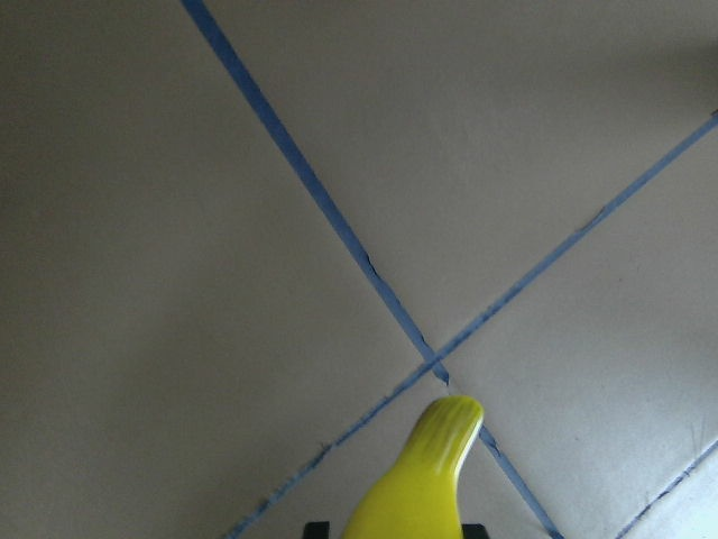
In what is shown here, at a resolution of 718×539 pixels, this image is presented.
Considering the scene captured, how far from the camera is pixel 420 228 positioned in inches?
15.16

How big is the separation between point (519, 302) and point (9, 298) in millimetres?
363

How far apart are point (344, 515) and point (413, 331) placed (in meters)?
0.160

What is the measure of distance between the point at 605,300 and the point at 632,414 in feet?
0.476

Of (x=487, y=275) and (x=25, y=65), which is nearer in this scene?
(x=25, y=65)

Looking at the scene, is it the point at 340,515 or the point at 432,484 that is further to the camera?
the point at 340,515

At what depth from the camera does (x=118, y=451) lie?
1.098 ft

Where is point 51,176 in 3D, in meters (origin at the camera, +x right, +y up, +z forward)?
(-0.168, 0.052, 0.284)

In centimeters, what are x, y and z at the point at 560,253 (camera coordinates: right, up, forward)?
(17.1, 1.6, 44.5)

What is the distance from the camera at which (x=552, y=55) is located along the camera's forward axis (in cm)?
39.4

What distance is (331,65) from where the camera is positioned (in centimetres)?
33.0

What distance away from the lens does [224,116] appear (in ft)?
1.025

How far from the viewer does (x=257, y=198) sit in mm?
332

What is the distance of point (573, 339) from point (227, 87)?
0.365 m

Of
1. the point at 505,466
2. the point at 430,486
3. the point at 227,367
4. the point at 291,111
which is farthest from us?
the point at 505,466

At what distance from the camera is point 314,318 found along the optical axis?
368 millimetres

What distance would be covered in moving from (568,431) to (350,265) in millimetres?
295

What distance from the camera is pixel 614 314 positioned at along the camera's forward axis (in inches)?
19.30

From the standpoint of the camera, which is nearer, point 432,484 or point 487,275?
point 432,484

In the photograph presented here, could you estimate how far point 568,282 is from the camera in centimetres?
45.7

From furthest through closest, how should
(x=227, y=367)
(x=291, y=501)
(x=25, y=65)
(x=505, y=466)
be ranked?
(x=505, y=466) → (x=291, y=501) → (x=227, y=367) → (x=25, y=65)

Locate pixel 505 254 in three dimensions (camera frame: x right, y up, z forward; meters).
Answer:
(0.118, 0.015, 0.422)

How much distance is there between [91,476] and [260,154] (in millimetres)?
231
